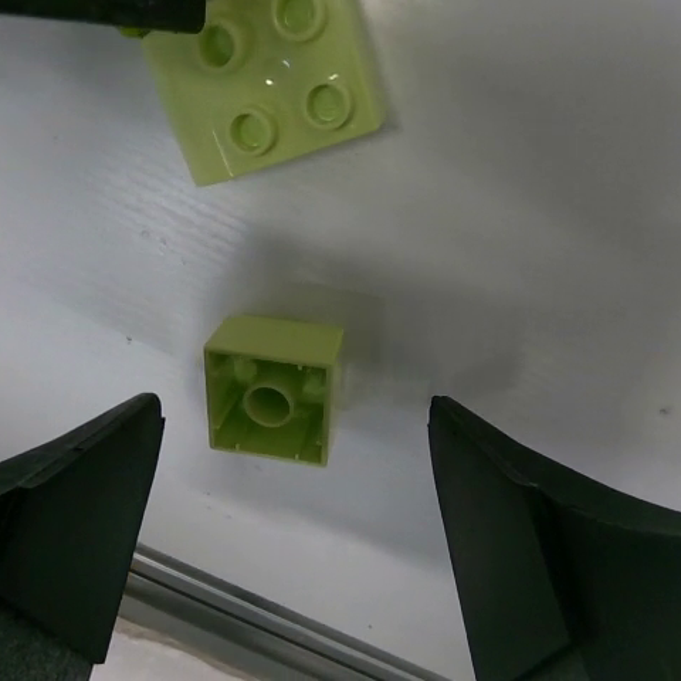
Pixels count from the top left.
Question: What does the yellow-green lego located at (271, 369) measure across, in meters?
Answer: About 0.032 m.

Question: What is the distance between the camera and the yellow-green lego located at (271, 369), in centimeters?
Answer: I'd say 13.8 cm.

